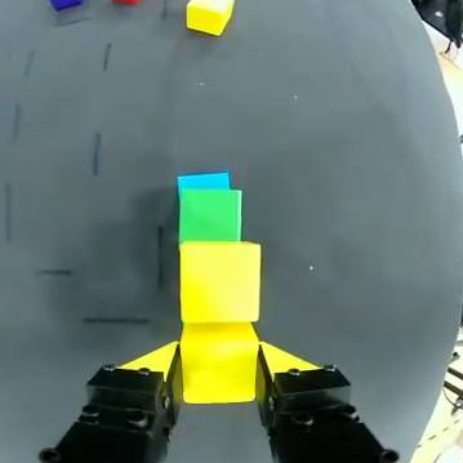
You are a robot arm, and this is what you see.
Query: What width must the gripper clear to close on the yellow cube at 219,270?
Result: 30 mm
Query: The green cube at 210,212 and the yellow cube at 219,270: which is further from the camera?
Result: the green cube
